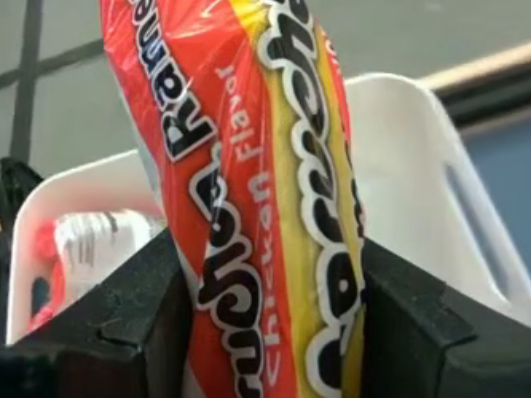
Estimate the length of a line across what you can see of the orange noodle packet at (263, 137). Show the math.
Actual span ≈ 3.3 cm
Opposite edges: (156, 167), (347, 115)
Apparent span = √((347 − 156)² + (167 − 115)²) = 198 px
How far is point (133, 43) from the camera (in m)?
0.100
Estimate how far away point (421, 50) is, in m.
1.330
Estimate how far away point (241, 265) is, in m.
0.076
